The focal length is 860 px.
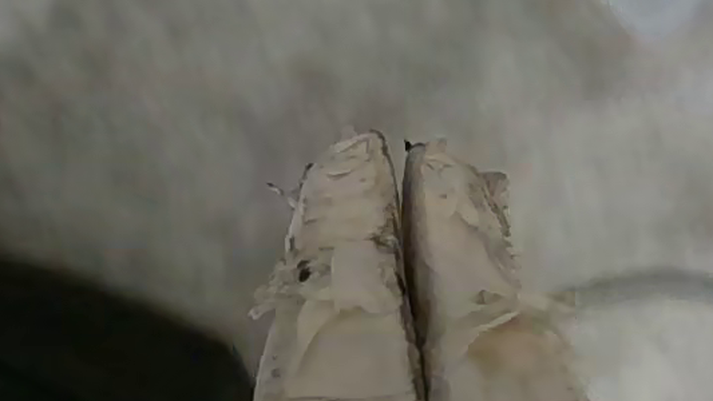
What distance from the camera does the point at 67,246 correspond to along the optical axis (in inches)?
21.35

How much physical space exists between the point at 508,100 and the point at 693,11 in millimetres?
111

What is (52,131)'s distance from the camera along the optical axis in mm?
509

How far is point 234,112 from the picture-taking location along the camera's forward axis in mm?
506

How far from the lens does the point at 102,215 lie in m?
0.533

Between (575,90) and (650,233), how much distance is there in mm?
110

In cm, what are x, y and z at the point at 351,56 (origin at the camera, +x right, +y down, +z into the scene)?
(-0.3, -8.2, 49.3)

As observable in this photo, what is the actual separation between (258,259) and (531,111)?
0.192 meters

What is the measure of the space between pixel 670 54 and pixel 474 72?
0.112 meters

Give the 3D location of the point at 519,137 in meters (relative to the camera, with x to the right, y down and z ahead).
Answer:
(0.096, -0.037, 0.516)

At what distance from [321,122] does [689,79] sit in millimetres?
213

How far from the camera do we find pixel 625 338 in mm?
580

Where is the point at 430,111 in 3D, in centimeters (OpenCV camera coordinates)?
(4.3, -5.2, 50.8)

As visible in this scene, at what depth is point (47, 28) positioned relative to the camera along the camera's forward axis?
1.586 ft

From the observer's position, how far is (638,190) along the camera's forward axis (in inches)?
20.98

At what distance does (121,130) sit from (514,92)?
0.232m

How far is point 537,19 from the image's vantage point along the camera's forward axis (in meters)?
0.487

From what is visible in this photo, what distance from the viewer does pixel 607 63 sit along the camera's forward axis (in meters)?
0.498
